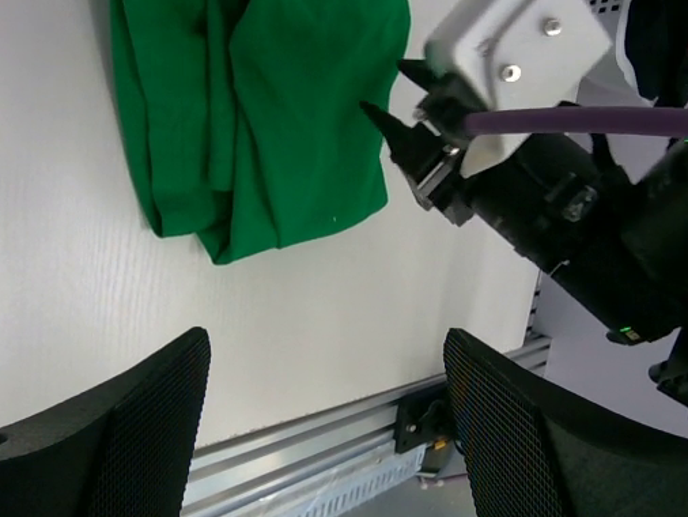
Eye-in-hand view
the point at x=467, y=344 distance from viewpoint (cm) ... 12.8
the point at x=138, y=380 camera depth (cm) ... 10.2
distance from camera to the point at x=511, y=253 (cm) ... 72.3
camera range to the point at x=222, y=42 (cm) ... 31.2
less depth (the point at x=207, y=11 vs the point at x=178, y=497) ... point at x=178, y=497
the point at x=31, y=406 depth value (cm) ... 31.1
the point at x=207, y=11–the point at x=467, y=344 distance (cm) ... 27.0
